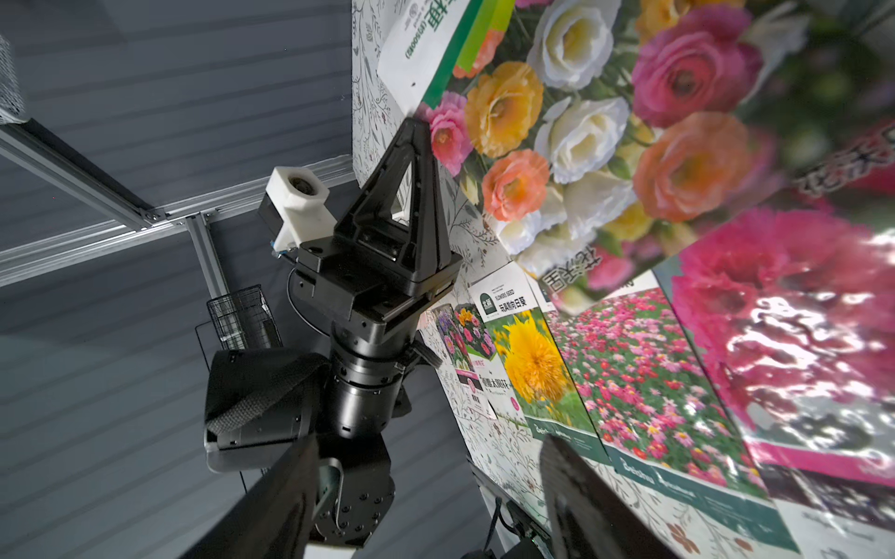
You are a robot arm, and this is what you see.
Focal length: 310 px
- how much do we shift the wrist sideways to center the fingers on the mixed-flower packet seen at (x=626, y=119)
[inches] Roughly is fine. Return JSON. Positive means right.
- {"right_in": 4}
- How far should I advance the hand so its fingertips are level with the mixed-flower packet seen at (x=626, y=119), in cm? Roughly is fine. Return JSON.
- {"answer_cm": 10}
